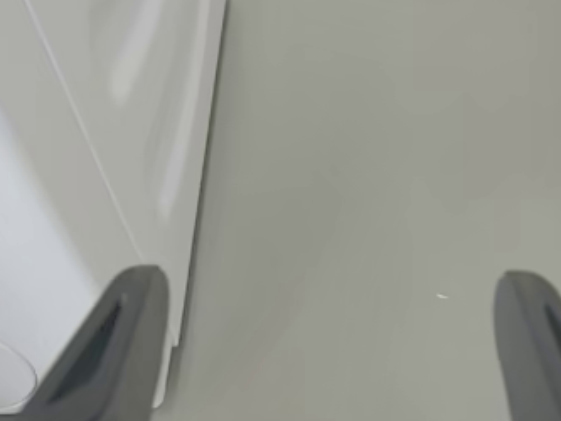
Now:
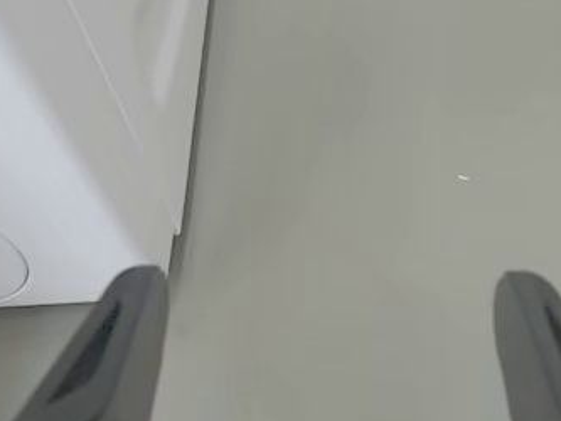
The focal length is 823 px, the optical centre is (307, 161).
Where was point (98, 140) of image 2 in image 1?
[109, 266]
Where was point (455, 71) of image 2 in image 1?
[435, 196]
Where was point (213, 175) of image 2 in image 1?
[209, 291]
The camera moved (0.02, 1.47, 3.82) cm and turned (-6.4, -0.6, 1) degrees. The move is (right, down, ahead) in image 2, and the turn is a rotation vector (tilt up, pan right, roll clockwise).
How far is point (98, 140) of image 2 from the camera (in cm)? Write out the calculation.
Match in image 1: (109, 266)
Lens distortion: small
Without the rotation = (109, 266) rotated by (6.4, 0.6, -1) degrees = (121, 177)
Disparity in y = 177 - 140 = 37 px
Pixels from centre = 177 - 161 = 16 px
Depth = (focal length * move down - pixels from centre * move ahead) / disparity = (823 * 1.47 - 16 * 3.82) / 37 = (1209.81 - 61.12) / 37 = 1148.69 / 37 = 31.0 cm
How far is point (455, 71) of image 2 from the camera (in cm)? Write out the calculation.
Match in image 1: (435, 196)
Lens distortion: small
Without the rotation = (435, 196) rotated by (6.4, 0.6, -1) degrees = (444, 102)
Disparity in y = 102 - 71 = 31 px
Pixels from centre = 102 - 161 = -59 px
Depth = (focal length * move down - pixels from centre * move ahead) / disparity = (823 * 1.47 - (-59) * 3.82) / 31 = (1209.81 - (-225.38)) / 31 = 1435.19 / 31 = 46.3 cm
